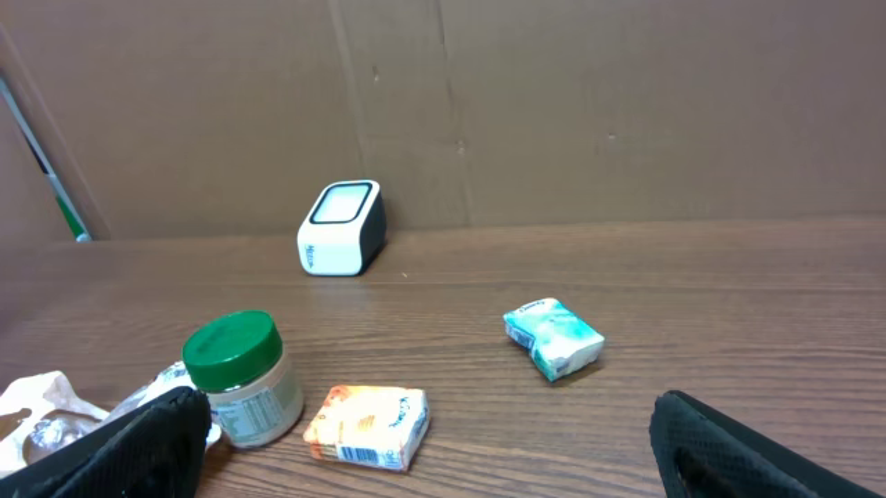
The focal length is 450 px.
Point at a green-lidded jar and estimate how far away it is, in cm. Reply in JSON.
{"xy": [236, 358], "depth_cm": 30.4}
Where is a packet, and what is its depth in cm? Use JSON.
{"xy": [561, 340], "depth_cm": 34.6}
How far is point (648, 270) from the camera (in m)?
0.479
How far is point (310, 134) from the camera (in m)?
0.672
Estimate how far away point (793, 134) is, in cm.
49.9
